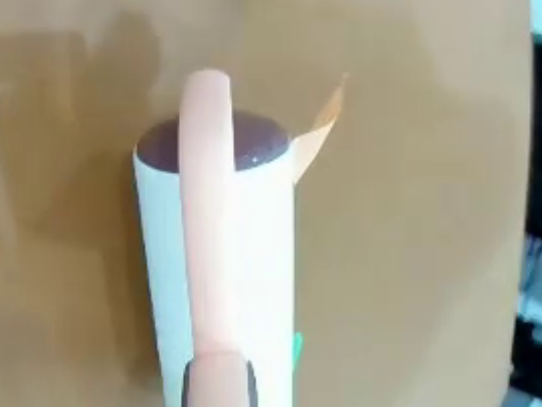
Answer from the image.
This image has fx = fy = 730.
What distance separates point (65,39) from the camera? 0.193 metres
Depth of point (27,53) from the viewer? 0.185 metres
How far away does point (422,226) sit from the point where this was shot? 0.360 metres
What is the depth value of point (389,156)? 0.323 metres
Point (17,206): more than 0.4 metres from the lens or not? no
Point (456,258) vs point (319,188): is the first one nearer the camera? no
